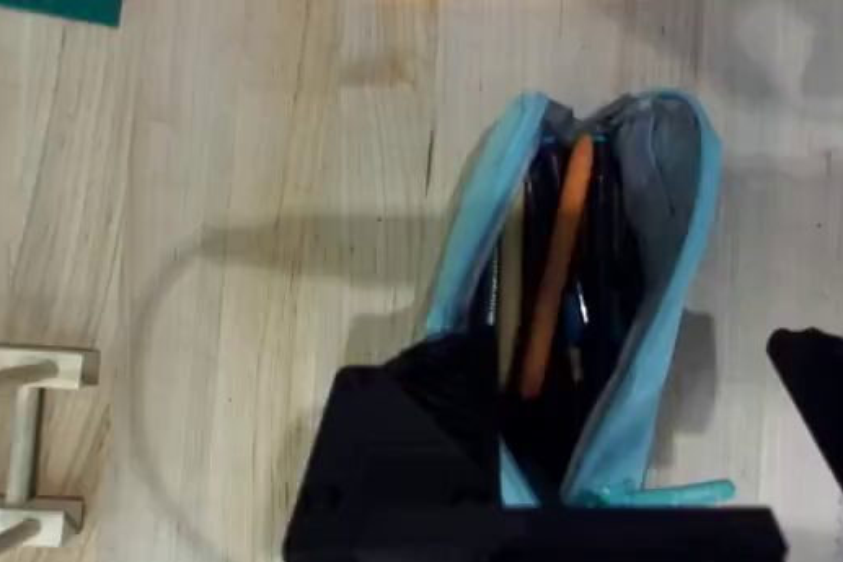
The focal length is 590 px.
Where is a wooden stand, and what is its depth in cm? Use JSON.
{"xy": [33, 522], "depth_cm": 25.1}
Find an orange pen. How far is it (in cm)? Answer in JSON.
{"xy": [579, 165], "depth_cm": 25.1}
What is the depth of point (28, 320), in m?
0.269
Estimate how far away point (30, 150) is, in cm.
27.0
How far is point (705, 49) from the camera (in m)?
0.309
